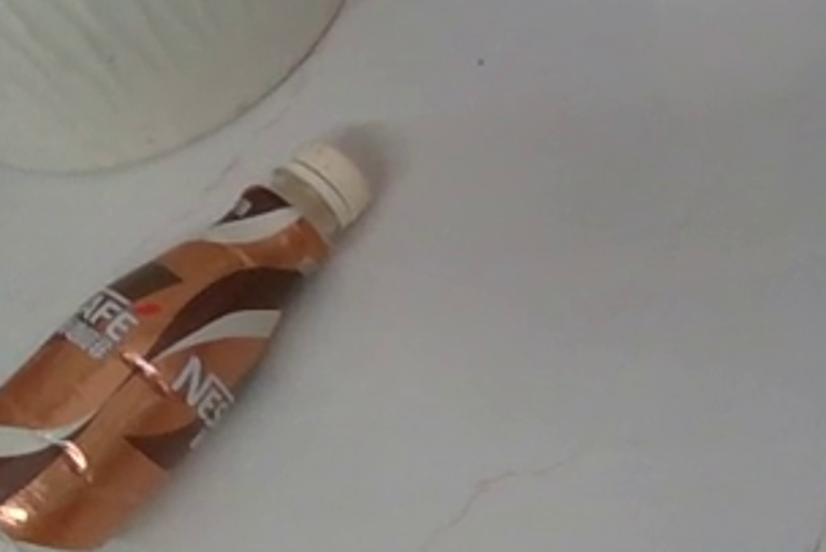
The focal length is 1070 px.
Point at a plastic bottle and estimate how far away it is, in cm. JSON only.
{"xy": [88, 428], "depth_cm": 32.2}
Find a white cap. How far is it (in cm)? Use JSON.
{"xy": [319, 164], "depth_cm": 37.6}
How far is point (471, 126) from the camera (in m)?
0.41
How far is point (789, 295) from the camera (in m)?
0.36
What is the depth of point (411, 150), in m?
0.41
